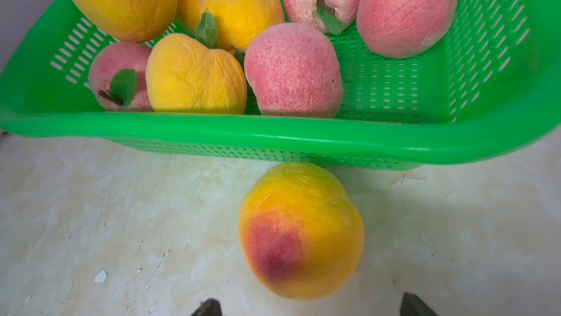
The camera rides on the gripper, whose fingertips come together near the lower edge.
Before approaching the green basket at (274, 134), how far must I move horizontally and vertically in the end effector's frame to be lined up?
left: 0.018 metres; up: 0.058 metres
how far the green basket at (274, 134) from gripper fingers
approximately 0.073 metres
